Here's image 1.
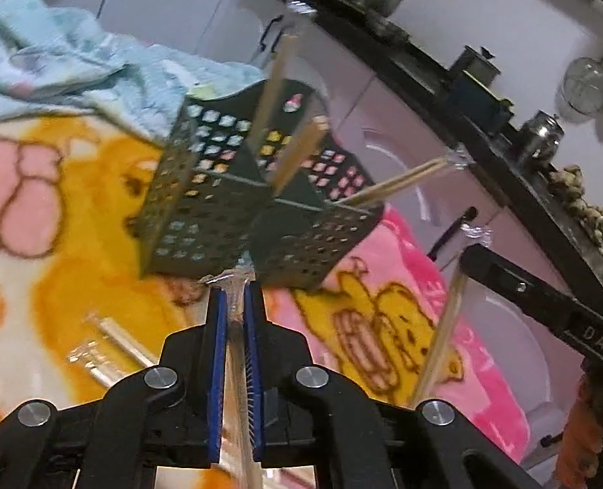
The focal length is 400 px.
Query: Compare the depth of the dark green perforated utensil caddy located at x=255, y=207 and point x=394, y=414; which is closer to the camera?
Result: Point x=394, y=414
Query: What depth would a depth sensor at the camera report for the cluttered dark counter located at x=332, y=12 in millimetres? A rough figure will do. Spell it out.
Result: Eight hundred eighty-two millimetres
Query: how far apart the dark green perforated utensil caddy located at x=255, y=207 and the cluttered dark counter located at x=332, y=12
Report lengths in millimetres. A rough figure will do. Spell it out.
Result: Eight hundred eighteen millimetres
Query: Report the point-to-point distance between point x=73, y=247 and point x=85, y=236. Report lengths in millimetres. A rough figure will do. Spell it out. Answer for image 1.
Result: Sixteen millimetres
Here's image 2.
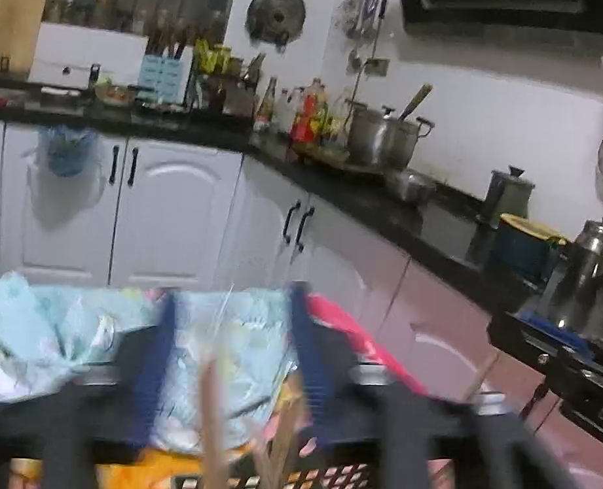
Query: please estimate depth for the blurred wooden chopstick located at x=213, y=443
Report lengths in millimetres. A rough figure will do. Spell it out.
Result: One hundred thirty millimetres
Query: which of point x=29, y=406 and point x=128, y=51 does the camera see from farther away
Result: Point x=128, y=51
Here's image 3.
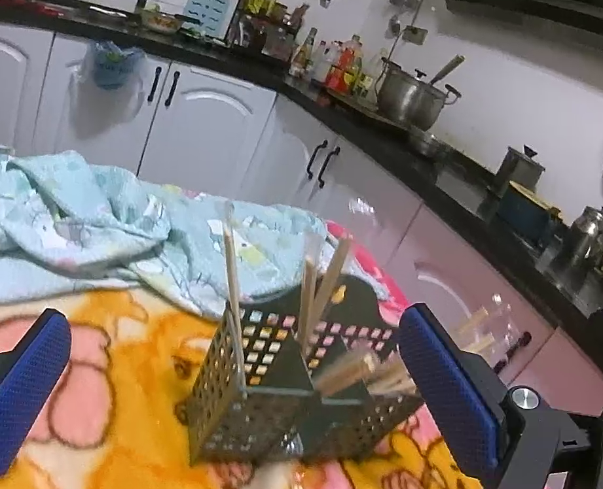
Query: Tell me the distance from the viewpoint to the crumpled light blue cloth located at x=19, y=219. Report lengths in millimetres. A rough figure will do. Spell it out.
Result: Three hundred sixty-one millimetres
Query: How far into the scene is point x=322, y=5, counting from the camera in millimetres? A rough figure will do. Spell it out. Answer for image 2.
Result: One thousand eight hundred thirty millimetres
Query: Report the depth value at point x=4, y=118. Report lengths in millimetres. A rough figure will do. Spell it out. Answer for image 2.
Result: Nine hundred thirty-seven millimetres
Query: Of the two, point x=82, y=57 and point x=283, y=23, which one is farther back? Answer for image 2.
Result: Point x=283, y=23
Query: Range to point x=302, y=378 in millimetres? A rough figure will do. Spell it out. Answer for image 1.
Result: Eighty-one millimetres
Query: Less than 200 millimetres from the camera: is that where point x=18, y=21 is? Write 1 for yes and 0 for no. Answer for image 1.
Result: 0
